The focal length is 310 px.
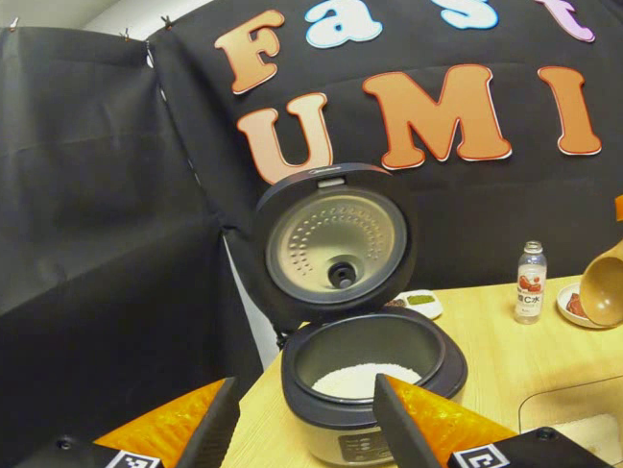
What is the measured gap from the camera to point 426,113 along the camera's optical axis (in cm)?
70.0

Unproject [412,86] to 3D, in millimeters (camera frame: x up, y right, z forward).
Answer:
(438, 265, 689)

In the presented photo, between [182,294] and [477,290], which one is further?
[182,294]

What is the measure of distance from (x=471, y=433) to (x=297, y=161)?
885 millimetres

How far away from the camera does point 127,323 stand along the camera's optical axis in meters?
0.66

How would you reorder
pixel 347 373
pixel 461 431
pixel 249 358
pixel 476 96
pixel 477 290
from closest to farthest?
pixel 461 431, pixel 347 373, pixel 476 96, pixel 477 290, pixel 249 358

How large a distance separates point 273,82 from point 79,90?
1.992ft

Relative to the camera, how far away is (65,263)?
1.752 ft

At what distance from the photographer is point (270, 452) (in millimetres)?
333

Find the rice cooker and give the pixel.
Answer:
[368,384]

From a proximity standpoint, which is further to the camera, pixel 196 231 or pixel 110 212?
pixel 196 231

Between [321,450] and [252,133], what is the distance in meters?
0.95

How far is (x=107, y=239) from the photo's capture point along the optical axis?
66.3cm

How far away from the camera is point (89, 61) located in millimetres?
656

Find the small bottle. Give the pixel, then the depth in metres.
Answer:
[530, 282], 0.497 metres

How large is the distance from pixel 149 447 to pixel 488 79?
91.1 centimetres

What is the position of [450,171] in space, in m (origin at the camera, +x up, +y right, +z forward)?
(0.188, 0.361, 0.728)

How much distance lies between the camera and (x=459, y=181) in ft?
2.38

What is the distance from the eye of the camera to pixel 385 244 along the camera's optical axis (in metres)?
0.41
